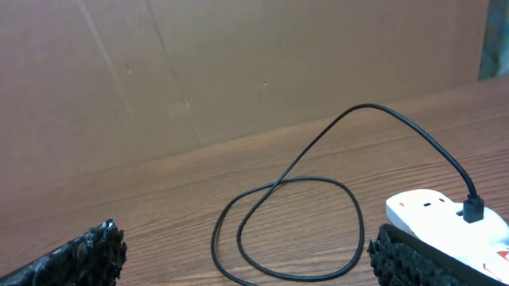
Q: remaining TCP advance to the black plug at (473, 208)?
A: 3.8 inches
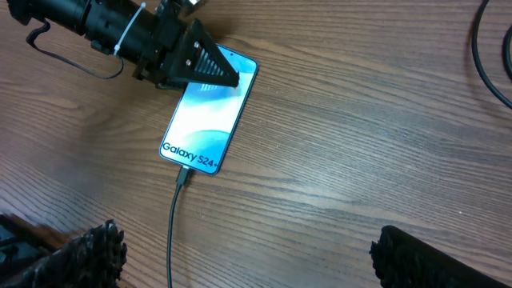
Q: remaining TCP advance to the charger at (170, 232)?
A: 7.0 inches
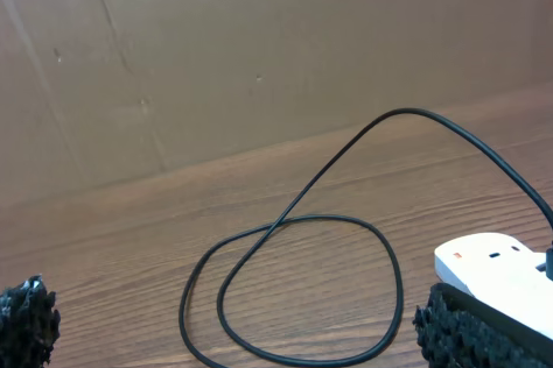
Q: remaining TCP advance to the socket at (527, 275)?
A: 4.3 inches
